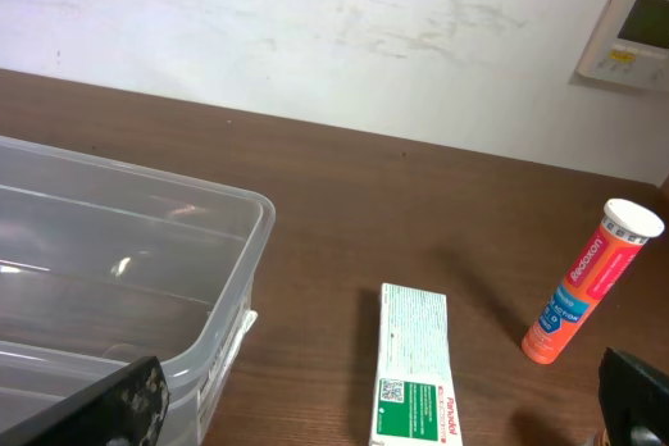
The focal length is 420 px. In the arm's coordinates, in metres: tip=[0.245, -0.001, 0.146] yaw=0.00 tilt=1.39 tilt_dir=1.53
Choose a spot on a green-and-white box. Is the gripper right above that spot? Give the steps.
Green-and-white box: at (414, 371)
Going straight down, the gripper lands: below the picture
Error right in the picture: about 0.057 m
Error up in the picture: about 0.100 m
Picture right, in the arm's axes = (cos(yaw), sin(yaw)) = (cos(0.00), sin(0.00)) = (1.000, 0.000)
Picture up, in the arm's axes = (-sin(yaw), cos(yaw)) = (0.000, 1.000)
Move = error right * picture right + error up * picture up = 0.057 * (1.000, 0.000) + 0.100 * (0.000, 1.000) = (0.057, 0.100) m
Target = tip + move = (0.245, -0.001) + (0.057, 0.100) = (0.302, 0.099) m
Length of the move = sqrt(0.057^2 + 0.100^2) = 0.115 m
Lined up (within 0.02 m)? 0.115 >= 0.02, so no
